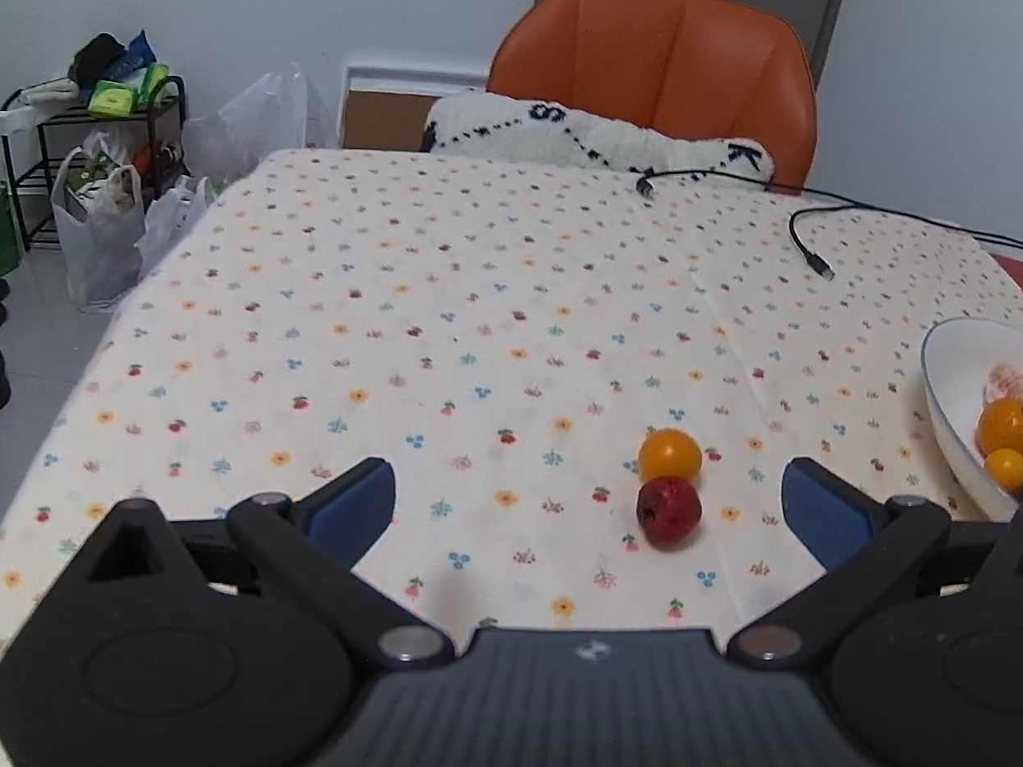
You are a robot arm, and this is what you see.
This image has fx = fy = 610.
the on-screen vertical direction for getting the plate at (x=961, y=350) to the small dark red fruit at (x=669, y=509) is down
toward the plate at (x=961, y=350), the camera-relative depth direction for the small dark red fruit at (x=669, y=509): farther
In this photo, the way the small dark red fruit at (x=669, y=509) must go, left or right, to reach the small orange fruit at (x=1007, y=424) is right.
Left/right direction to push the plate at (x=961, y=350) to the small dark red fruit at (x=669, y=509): left.
